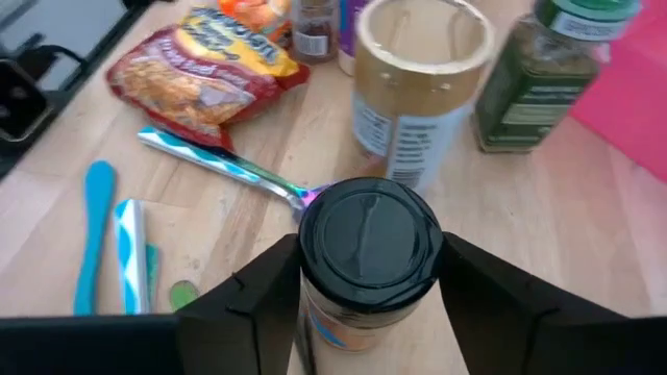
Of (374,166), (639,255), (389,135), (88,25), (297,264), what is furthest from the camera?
(88,25)

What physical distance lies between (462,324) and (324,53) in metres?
0.253

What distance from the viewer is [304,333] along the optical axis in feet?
0.595

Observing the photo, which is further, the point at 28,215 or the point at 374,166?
the point at 28,215

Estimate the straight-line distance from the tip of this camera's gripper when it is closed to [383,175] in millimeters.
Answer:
86

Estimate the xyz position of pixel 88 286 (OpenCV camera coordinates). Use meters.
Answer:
(-0.140, 0.056, 0.189)

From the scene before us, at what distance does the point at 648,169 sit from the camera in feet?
0.785

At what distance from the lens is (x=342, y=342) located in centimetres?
14.3

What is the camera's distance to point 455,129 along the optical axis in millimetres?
166

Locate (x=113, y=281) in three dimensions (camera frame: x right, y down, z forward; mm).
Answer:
(-130, 55, 195)

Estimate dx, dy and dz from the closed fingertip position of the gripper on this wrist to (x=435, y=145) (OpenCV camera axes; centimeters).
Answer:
(3.9, -4.0, 5.8)

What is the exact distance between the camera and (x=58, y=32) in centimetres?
31.1

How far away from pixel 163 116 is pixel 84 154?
69 mm

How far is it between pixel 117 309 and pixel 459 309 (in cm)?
18.7

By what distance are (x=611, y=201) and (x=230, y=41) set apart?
0.290 m

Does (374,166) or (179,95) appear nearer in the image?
(374,166)

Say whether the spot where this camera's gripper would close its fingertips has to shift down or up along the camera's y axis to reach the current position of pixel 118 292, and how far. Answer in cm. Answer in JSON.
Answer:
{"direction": "down", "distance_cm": 4.1}

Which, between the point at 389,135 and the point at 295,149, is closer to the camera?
the point at 389,135

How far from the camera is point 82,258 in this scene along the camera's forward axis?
20.2 centimetres

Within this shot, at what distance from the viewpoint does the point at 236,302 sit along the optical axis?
0.063 metres

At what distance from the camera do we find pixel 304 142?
25.0cm

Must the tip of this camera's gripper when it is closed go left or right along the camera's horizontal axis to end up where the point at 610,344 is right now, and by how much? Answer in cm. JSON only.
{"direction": "right", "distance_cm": 2.6}

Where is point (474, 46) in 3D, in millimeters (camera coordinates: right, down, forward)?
(59, -60, 142)

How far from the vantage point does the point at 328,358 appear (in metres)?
0.176

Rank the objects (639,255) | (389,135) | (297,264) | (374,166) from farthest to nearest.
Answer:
(639,255), (374,166), (389,135), (297,264)

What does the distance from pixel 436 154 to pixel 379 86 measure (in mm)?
53

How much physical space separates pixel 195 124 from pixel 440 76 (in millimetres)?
162
